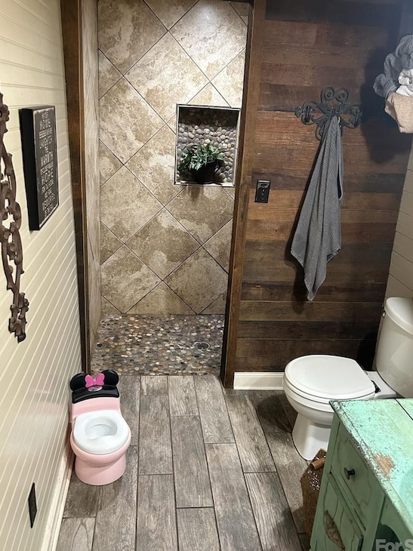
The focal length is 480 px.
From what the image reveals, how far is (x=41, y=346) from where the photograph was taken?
173 cm

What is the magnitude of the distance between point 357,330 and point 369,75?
1.44 m

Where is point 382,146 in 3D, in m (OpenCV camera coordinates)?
(0.94, -0.69, 2.52)

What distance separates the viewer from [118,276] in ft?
12.2

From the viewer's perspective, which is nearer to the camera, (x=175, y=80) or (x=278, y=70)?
(x=278, y=70)

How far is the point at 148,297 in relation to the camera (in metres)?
3.81

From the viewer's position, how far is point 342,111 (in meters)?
2.43

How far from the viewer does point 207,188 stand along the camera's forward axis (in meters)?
3.53

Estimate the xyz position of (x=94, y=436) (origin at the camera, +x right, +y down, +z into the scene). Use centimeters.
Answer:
(-52, 75, 223)

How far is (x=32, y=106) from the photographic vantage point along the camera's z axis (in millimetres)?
1579

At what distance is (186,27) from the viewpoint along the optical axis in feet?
10.3

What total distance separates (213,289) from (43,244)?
2.20 metres

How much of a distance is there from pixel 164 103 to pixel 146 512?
8.25ft

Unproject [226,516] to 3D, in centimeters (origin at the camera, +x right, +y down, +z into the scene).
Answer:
(8, 103, 206)

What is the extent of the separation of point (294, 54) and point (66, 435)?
215 cm

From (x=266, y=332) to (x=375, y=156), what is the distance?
117cm

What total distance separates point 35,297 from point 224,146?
2.19 meters

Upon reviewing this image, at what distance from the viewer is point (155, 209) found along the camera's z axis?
3537 mm

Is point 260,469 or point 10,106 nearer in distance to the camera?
point 10,106

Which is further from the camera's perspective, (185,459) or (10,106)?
(185,459)

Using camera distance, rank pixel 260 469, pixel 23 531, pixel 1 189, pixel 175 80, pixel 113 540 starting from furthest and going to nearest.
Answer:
pixel 175 80, pixel 260 469, pixel 113 540, pixel 23 531, pixel 1 189

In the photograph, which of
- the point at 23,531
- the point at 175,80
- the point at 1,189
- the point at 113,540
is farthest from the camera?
the point at 175,80

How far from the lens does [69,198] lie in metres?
2.33
